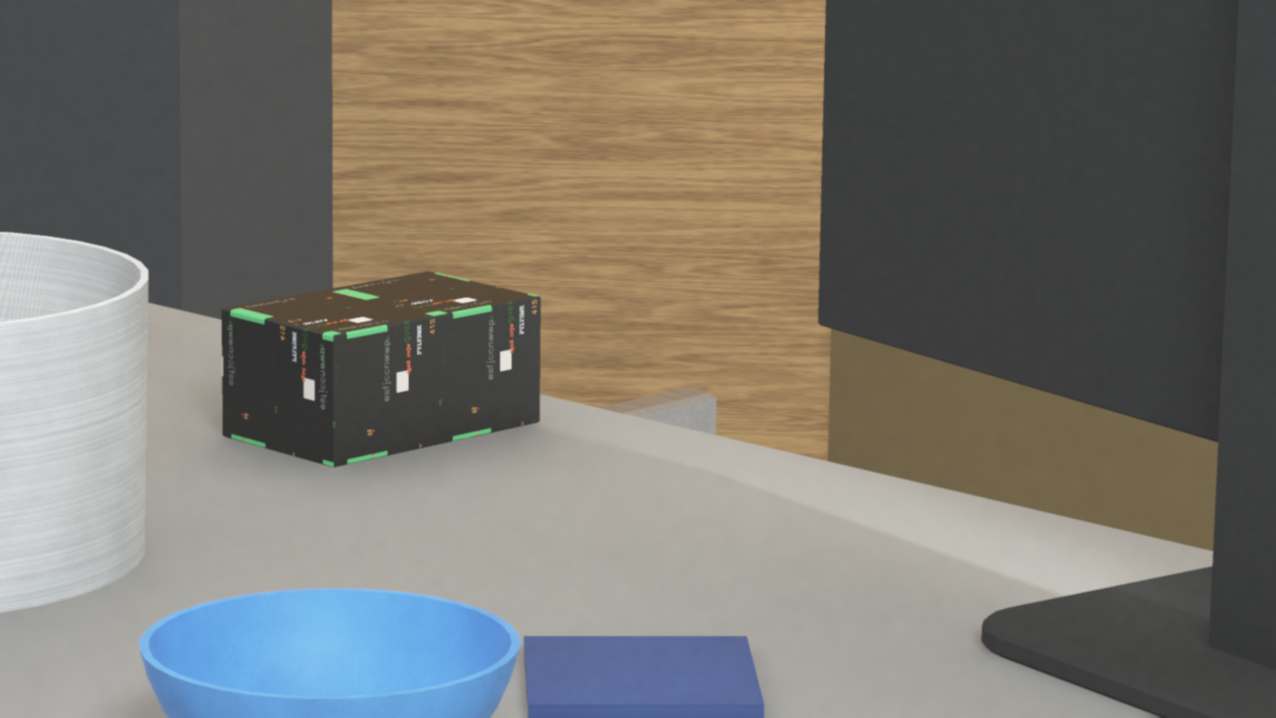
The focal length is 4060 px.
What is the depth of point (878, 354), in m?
4.205
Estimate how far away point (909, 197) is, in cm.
167.0
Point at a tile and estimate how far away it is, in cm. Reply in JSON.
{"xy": [641, 677], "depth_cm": 148.0}
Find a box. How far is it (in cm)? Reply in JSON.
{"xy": [380, 367], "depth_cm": 180.7}
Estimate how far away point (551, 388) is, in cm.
426.9
